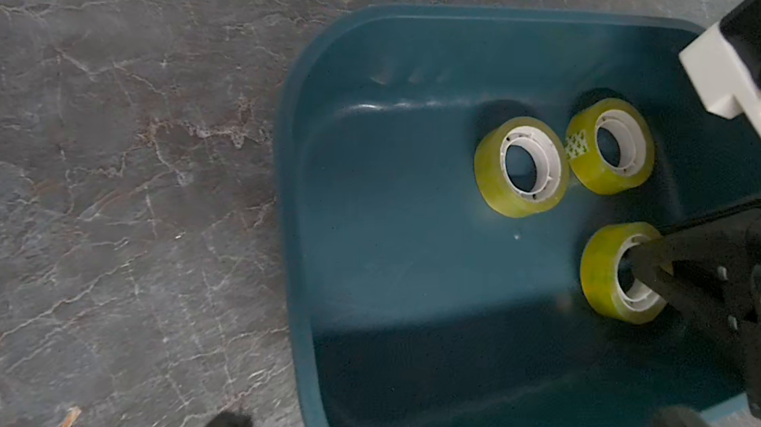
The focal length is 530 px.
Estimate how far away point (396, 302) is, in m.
0.233
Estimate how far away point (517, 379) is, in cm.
24.7
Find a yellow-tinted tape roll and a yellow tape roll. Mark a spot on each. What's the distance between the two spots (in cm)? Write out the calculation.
Yellow-tinted tape roll: at (608, 178), depth ≈ 28.4 cm
Yellow tape roll: at (635, 306), depth ≈ 26.9 cm
Offset across the image ≈ 6.1 cm
Depth offset = 28.4 - 26.9 = 1.5 cm
Distance = √(offset across the image² + depth offset²) = √(6.1² + 1.5²) = 6.3 cm
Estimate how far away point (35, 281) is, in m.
0.185
